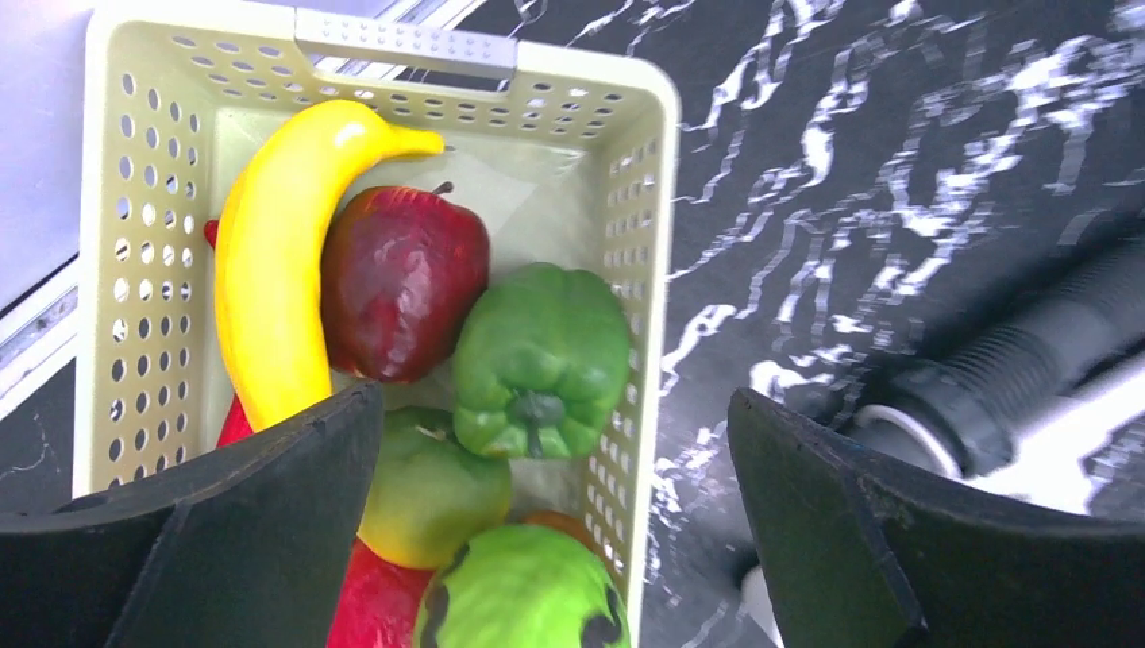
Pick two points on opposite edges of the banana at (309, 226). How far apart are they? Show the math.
Real size ≈ 12.6 cm
Opposite edges: (235, 391), (365, 106)
Size in pixels = √((365 - 235)² + (391 - 106)²) = 313 px
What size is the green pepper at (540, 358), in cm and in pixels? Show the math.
Real size ≈ 8.2 cm
Opposite edges: (540, 262), (540, 456)
Size in pixels = 456 - 262 = 194 px
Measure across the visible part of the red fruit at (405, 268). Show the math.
Real size ≈ 8.5 cm
Opposite edges: (405, 188), (405, 381)
Size in pixels = 381 - 188 = 193 px
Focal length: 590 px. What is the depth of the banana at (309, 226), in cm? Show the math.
Distance = focal length × real size / size in pixels = 590 × 12.6 / 313 = 23.8 cm
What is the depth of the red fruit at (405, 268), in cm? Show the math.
Distance = focal length × real size / size in pixels = 590 × 8.5 / 193 = 26.0 cm
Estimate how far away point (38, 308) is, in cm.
27.1
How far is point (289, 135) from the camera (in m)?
0.228
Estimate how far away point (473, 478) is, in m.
0.240
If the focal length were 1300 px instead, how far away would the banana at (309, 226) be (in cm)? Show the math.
Distance = focal length × real size / size in pixels = 1300 × 12.6 / 313 = 52.3 cm
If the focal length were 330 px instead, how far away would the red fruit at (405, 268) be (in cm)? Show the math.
Distance = focal length × real size / size in pixels = 330 × 8.5 / 193 = 14.5 cm
